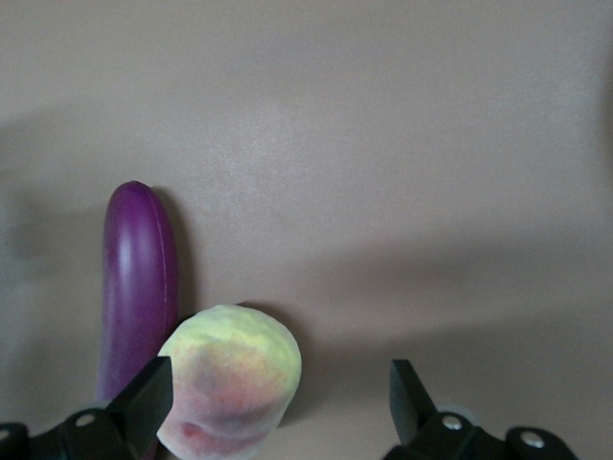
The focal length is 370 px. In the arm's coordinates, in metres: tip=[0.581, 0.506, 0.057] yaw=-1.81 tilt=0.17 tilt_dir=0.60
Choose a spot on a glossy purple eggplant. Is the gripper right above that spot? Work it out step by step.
Glossy purple eggplant: pixel (141, 277)
Spot straight below the gripper: (291, 352)
Error right in the image ≈ -0.082 m
Error up in the image ≈ 0.037 m
Image right, in the arm's axes = (cos(yaw), sin(yaw)) = (cos(-1.81), sin(-1.81)) = (-0.237, -0.972)
Image up, in the arm's axes = (-sin(yaw), cos(yaw)) = (0.972, -0.237)
Move = error right × image right + error up × image up = -0.082 × (-0.237, -0.972) + 0.037 × (0.972, -0.237) = (0.055, 0.071) m
Goal = tip + move = (0.581, 0.506) + (0.055, 0.071) = (0.636, 0.577) m
Distance to move = √(0.055² + 0.071²) = 0.090 m
Lined up (within 0.02 m)? 0.090 ≥ 0.02, so no
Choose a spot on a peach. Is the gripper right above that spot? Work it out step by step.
Peach: pixel (237, 364)
Spot straight below the gripper: (291, 352)
Error right in the image ≈ -0.021 m
Error up in the image ≈ 0.001 m
Image right, in the arm's axes = (cos(yaw), sin(yaw)) = (cos(-1.81), sin(-1.81)) = (-0.237, -0.972)
Image up, in the arm's axes = (-sin(yaw), cos(yaw)) = (0.972, -0.237)
Move = error right × image right + error up × image up = -0.021 × (-0.237, -0.972) + 0.001 × (0.972, -0.237) = (0.006, 0.020) m
Goal = tip + move = (0.581, 0.506) + (0.006, 0.020) = (0.587, 0.526) m
Distance to move = √(0.006² + 0.020²) = 0.021 m
Lined up (within 0.02 m)? 0.021 ≥ 0.02, so no
